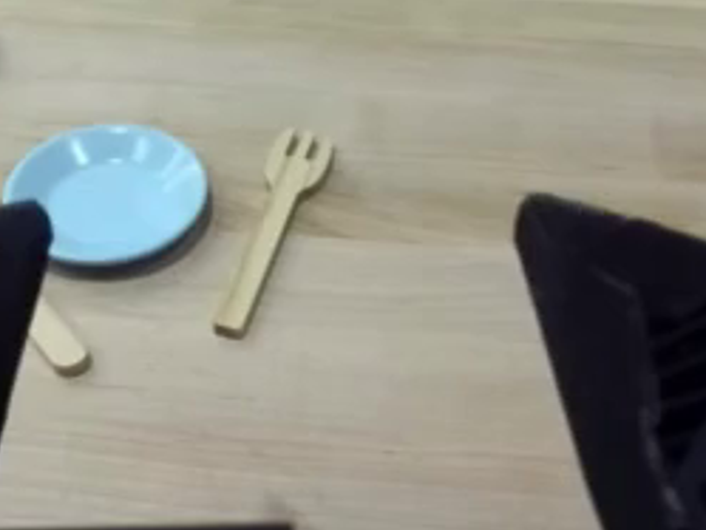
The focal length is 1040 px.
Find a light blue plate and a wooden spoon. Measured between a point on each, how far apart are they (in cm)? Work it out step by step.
Light blue plate: pixel (114, 177), depth ~ 42.1 cm
Wooden spoon: pixel (299, 162), depth ~ 42.9 cm
Offset in the image plane ~ 7.5 cm
Depth offset = 42.9 - 42.1 = 0.8 cm
Total distance = sqrt(offset in the image plane**2 + depth offset**2) = sqrt(7.5**2 + 0.8**2) = 7.5 cm
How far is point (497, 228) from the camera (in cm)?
40.5
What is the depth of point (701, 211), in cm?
41.2
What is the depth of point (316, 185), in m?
0.420
